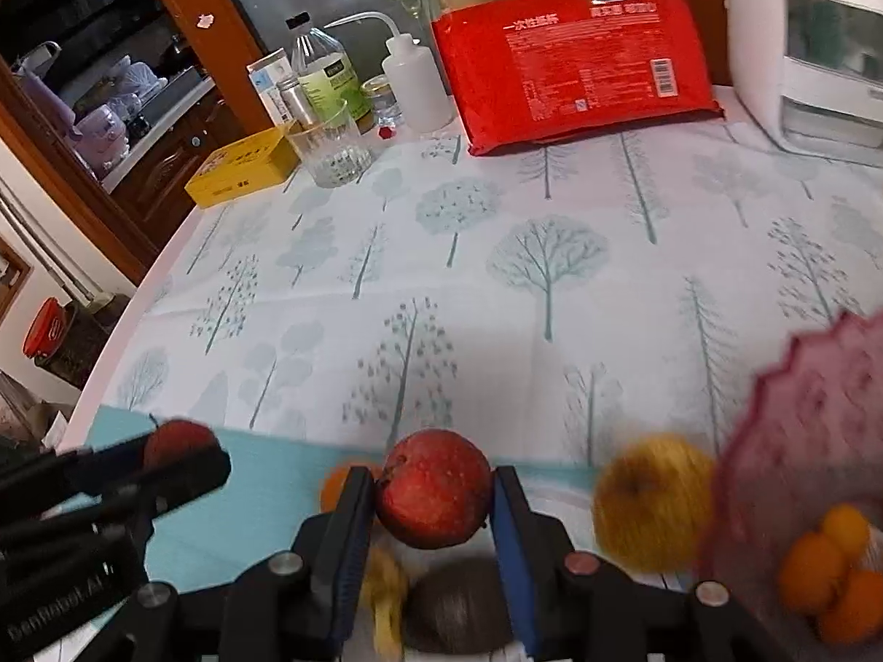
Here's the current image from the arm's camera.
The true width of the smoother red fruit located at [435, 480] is 29 millimeters.
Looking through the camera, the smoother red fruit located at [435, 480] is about 108 millimeters away.
